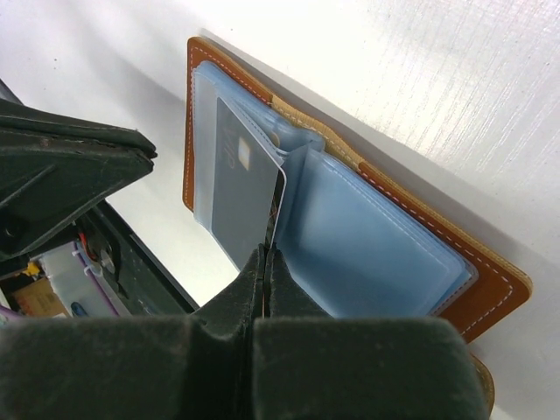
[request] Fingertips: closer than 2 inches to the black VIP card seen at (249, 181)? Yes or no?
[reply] yes
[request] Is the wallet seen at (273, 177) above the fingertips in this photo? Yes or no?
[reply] yes
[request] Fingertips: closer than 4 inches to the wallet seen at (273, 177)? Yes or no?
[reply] yes
